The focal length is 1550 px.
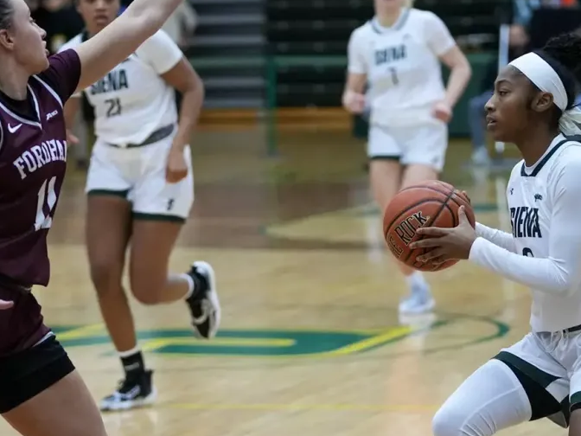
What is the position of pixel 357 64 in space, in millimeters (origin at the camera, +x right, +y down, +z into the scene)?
(440, -1009, 10214)

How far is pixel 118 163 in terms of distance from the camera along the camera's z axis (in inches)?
291

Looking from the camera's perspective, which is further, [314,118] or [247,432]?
[314,118]

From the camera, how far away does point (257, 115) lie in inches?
971

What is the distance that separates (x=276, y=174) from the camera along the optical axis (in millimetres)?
18051

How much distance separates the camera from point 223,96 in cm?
2487

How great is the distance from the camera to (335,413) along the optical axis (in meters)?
7.18

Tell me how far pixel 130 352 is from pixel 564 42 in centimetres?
343

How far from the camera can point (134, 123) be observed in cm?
744

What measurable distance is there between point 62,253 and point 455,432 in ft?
27.1

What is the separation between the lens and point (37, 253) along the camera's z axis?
4332mm

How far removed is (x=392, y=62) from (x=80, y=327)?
2616 millimetres

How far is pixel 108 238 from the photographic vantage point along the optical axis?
7265 millimetres

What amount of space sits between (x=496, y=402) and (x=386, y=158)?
219 inches

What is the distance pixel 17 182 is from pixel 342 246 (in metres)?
8.42

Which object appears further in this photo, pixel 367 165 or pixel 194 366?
pixel 367 165

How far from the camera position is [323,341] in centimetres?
890

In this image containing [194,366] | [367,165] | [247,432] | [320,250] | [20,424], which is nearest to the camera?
[20,424]

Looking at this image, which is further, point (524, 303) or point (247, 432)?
point (524, 303)

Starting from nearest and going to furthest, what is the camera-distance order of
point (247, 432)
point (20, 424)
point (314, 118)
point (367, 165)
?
1. point (20, 424)
2. point (247, 432)
3. point (367, 165)
4. point (314, 118)

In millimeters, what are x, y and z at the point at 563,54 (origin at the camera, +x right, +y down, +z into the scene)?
(798, -480, 4551)

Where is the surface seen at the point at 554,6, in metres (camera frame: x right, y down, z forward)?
(3.15, -2.52, 18.55)

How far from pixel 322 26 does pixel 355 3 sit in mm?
650
